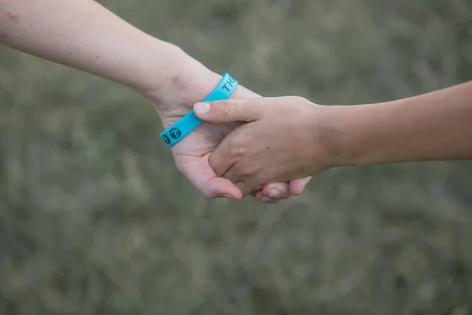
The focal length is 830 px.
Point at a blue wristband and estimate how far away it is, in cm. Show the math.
Position in the image: (191, 116)
Edge pixels: (165, 142), (234, 79)
Apparent size = sqrt((234 - 165)^2 + (142 - 79)^2) = 93 px
True size: about 6.9 cm
Distance from the camera = focal length * true size / apparent size = 830 * 6.9 / 93 = 61.6 cm
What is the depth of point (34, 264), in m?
0.711
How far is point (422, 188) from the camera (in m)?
0.773
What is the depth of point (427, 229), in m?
0.751
